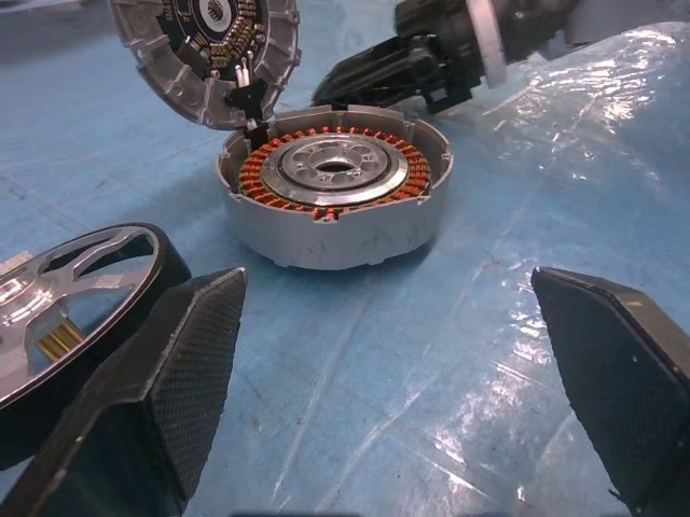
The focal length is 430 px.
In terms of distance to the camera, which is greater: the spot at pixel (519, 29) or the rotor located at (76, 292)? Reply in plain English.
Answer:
Given the spot at pixel (519, 29) and the rotor located at (76, 292), the farther one from the lens is the spot at pixel (519, 29).
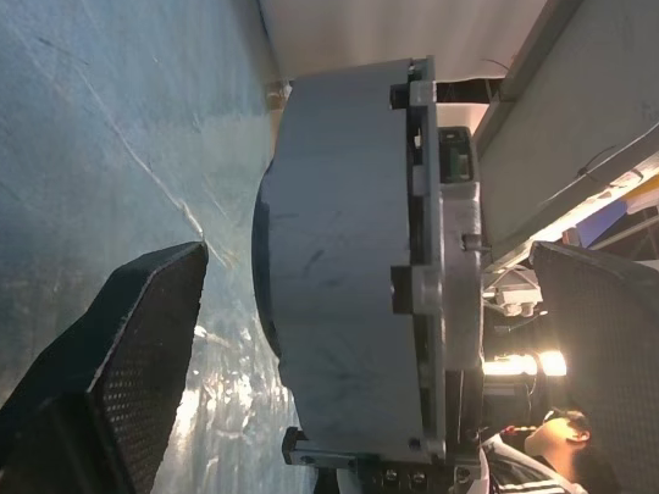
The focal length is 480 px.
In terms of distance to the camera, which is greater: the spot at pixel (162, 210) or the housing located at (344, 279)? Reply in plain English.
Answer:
Given the spot at pixel (162, 210) and the housing located at (344, 279), the farther one from the lens is the spot at pixel (162, 210).
